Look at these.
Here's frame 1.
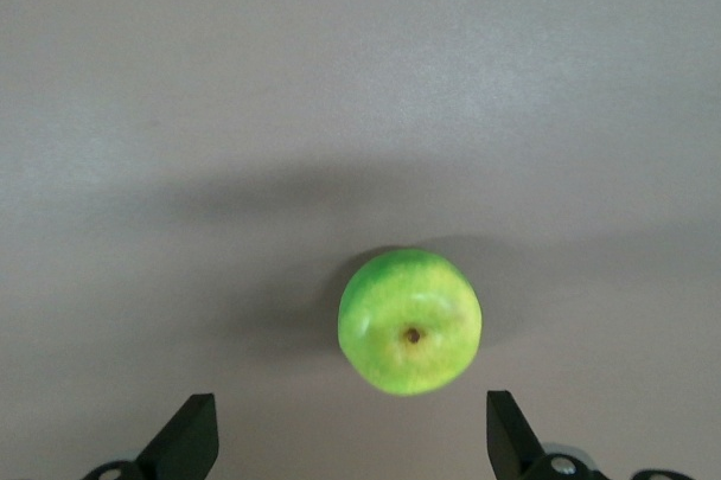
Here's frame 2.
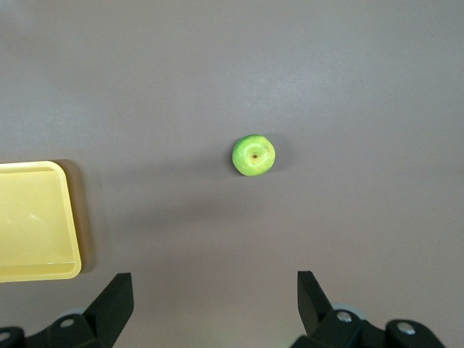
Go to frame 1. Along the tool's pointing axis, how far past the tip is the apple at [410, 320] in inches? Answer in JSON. {"answer_in": 3.3}
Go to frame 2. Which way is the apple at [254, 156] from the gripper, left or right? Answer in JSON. {"answer": "right"}
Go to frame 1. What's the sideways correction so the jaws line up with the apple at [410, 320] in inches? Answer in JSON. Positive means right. {"right_in": 1.1}
